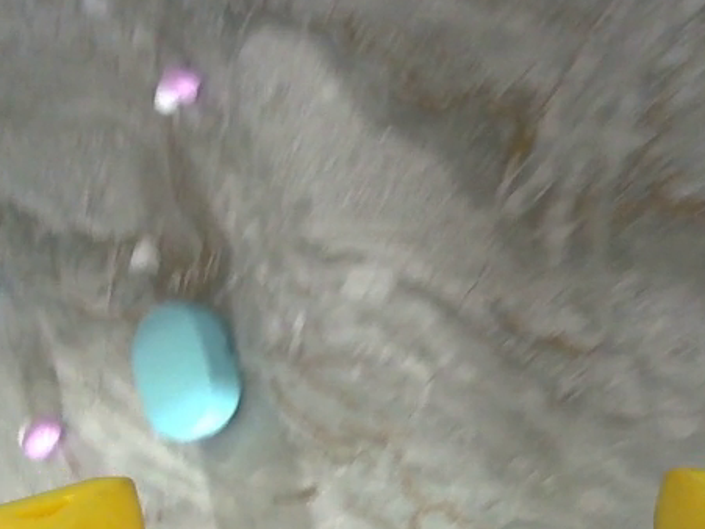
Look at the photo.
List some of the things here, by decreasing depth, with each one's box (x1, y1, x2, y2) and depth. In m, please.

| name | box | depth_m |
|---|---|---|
| small white bead | [153, 89, 180, 116] | 0.322 |
| small white bead | [128, 236, 159, 275] | 0.316 |
| small pink bead | [19, 418, 64, 462] | 0.314 |
| small pink bead | [155, 67, 202, 114] | 0.313 |
| light blue oval object | [131, 302, 242, 443] | 0.256 |

